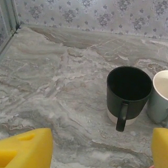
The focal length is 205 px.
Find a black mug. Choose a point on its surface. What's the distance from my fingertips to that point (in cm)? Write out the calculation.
Where the fingertips would meet: pixel (102, 139), depth ≈ 9.3 cm
Black mug: pixel (128, 91), depth ≈ 43.4 cm
Forward = object depth - fingertip depth = 43.4 - 9.3 = 34.1 cm
Right of the fingertips ≈ 6.0 cm
Down from the fingertips ≈ 2.5 cm
Straight-line distance = sqrt(forward^2 + right^2 + down^2) = sqrt(34.1^2 + 6.0^2 + 2.5^2) = 34.7 cm
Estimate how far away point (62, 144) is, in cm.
39.3
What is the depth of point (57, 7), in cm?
66.2
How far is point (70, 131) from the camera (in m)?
0.41
